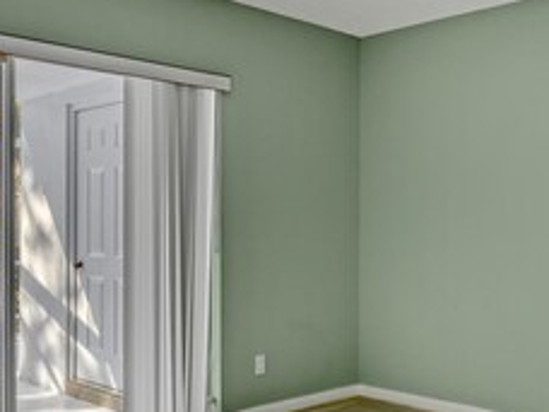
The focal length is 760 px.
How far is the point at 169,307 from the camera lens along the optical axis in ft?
13.9

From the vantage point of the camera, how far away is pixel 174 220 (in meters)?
4.27

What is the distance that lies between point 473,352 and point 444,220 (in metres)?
0.84

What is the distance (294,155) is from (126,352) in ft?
5.55

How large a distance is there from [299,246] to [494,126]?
1.39 metres

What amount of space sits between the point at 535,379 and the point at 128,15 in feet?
10.1

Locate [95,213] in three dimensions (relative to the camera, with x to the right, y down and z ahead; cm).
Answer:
(-119, 5, 495)

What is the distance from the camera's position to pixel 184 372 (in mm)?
4297

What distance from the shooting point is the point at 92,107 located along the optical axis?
498 centimetres

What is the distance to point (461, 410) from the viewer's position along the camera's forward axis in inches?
190

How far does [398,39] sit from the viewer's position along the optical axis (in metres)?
5.23

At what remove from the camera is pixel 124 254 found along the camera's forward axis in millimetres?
4316

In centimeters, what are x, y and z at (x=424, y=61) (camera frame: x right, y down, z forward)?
(96, -93, 509)

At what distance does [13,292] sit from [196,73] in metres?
1.60

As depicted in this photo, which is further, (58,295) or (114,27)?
(58,295)

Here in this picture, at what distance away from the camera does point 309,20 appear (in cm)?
502

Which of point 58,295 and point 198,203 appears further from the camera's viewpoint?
point 58,295

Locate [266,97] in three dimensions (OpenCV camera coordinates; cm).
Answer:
(-7, -67, 479)

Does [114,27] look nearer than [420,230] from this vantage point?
Yes

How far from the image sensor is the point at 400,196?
17.0ft

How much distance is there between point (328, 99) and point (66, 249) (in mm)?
2054
